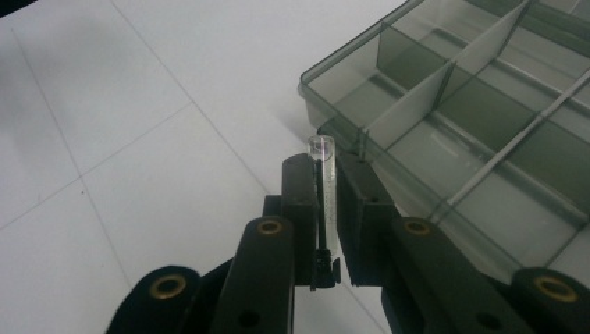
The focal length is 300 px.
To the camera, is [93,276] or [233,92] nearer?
[93,276]

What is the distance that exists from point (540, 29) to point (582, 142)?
0.279ft

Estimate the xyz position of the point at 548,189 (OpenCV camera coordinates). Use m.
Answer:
(0.134, 0.012, 0.157)

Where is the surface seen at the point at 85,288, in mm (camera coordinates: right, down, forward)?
(-118, 69, 170)

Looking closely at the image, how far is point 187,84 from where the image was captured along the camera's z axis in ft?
0.76

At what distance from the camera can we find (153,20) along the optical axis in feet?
0.91

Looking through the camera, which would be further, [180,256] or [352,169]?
[180,256]

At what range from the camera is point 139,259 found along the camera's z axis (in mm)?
174

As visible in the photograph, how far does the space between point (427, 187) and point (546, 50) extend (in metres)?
0.16

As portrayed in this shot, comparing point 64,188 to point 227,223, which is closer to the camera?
point 227,223

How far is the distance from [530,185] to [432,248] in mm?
137

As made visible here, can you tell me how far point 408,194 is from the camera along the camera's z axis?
5.53 inches

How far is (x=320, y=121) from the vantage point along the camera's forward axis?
165mm

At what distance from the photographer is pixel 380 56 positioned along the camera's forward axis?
0.645ft

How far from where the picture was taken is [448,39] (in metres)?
0.22

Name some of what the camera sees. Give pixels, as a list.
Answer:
- small clear glass tube (323, 188)

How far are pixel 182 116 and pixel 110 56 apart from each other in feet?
0.35

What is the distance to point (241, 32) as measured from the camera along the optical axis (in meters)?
0.25
